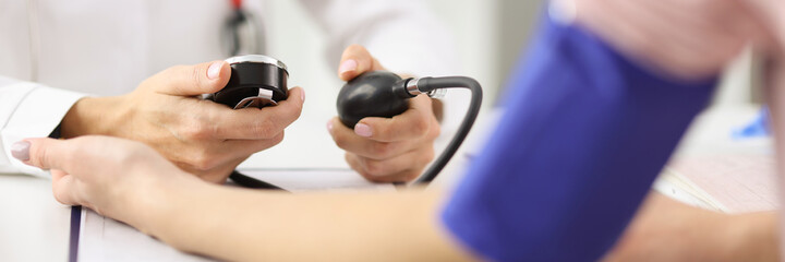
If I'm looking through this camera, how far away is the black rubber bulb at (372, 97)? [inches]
Roughly 32.5 inches.
